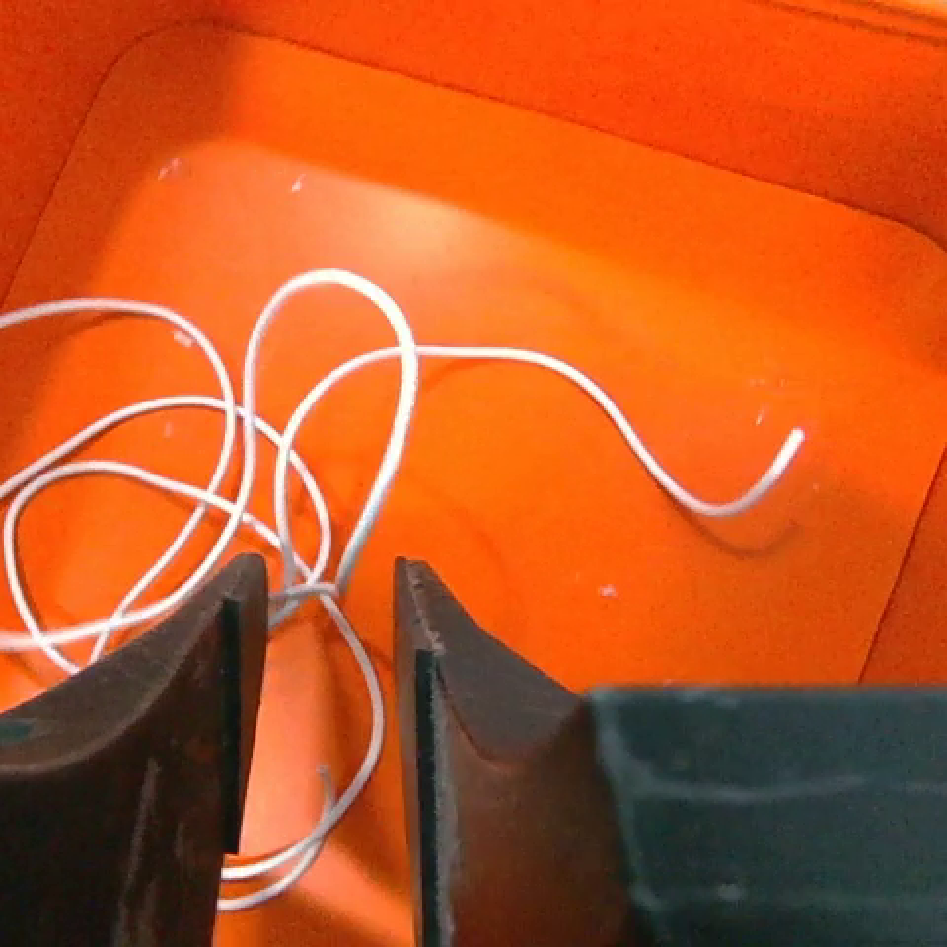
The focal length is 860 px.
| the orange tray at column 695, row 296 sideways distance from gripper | Right: 6.8 cm |
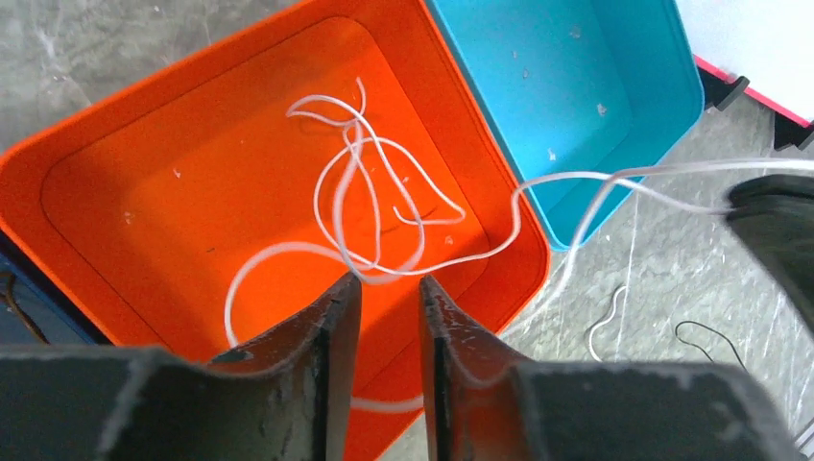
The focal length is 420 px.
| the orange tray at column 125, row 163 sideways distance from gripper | Left: 12.2 cm |
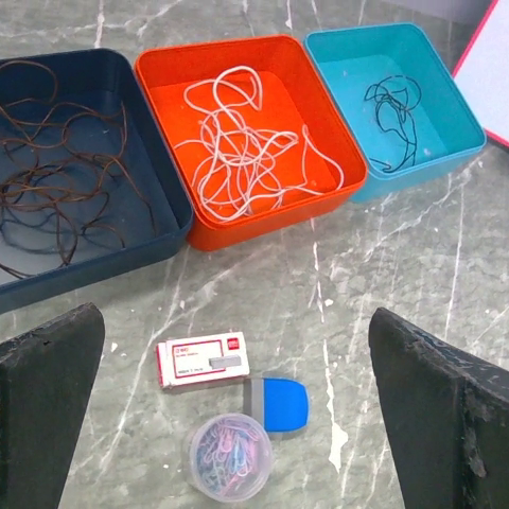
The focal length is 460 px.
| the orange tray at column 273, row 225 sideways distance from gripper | Right: 2.3 cm |
